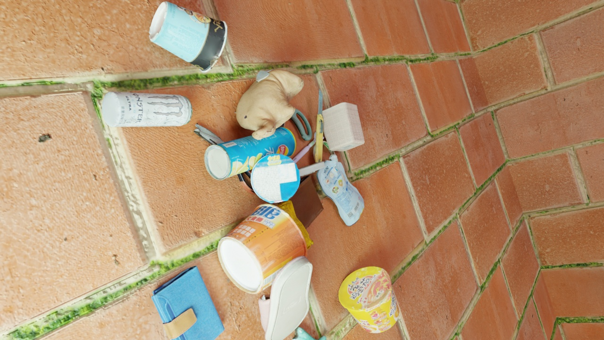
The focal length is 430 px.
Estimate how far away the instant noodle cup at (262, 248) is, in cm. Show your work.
Edge pixels: (228, 277), (294, 220)
True size parallel to the image plane ≈ 16.6 cm
Size in pixels = √((294 - 228)² + (277 - 220)²) = 87 px
Distance from the camera = focal length · true size / size in pixels = 430 · 16.6 / 87 = 82.0 cm
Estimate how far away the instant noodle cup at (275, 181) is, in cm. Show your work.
Edge pixels: (250, 178), (300, 178)
True size parallel to the image plane ≈ 10.4 cm
Size in pixels = 300 - 250 = 50 px
Distance from the camera = focal length · true size / size in pixels = 430 · 10.4 / 50 = 89.4 cm
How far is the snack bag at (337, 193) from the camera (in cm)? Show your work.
Edge pixels: (323, 162), (358, 218)
True size parallel to the image plane ≈ 17.7 cm
Size in pixels = √((358 - 323)² + (218 - 162)²) = 66 px
Distance from the camera = focal length · true size / size in pixels = 430 · 17.7 / 66 = 115.3 cm
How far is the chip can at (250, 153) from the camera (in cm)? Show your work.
Edge pixels: (204, 165), (295, 142)
True size parallel to the image plane ≈ 19.5 cm
Size in pixels = √((295 - 204)² + (165 - 142)²) = 94 px
Distance from the camera = focal length · true size / size in pixels = 430 · 19.5 / 94 = 89.2 cm
